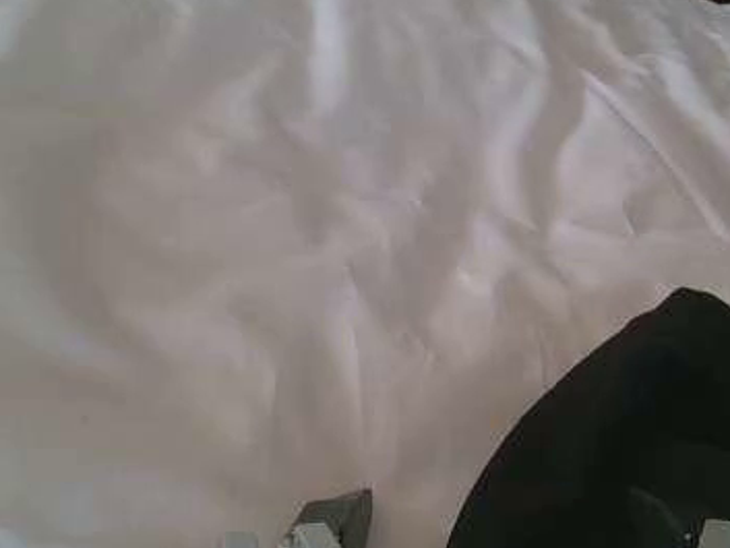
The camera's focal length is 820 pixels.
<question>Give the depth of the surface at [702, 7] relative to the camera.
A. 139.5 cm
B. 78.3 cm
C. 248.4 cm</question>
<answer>A</answer>
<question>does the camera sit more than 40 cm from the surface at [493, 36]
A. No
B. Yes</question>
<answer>B</answer>
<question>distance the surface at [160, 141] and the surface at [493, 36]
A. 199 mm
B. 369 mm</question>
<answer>B</answer>
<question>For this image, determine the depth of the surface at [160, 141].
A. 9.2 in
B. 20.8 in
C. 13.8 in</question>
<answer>C</answer>
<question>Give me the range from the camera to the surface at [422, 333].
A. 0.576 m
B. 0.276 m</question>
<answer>B</answer>
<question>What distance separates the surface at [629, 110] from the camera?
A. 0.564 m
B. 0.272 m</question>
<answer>A</answer>
